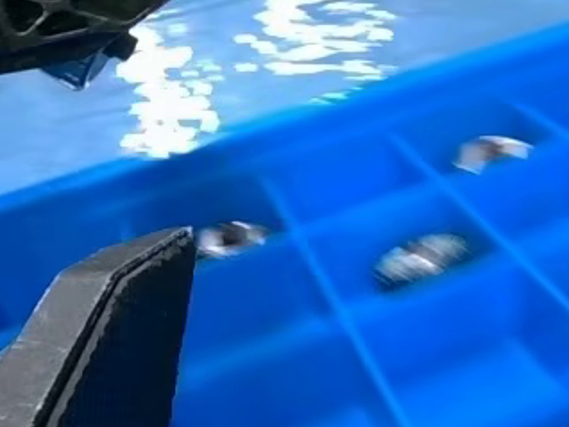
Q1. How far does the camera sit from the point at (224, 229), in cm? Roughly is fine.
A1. 27 cm or so.

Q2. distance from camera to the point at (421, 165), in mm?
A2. Around 261 mm.

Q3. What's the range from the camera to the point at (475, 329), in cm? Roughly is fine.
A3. I'd say 21 cm.

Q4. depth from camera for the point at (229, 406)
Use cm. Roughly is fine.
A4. It's roughly 20 cm from the lens.

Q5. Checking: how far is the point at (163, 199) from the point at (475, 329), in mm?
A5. I get 127 mm.

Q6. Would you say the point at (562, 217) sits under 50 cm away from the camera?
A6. Yes.

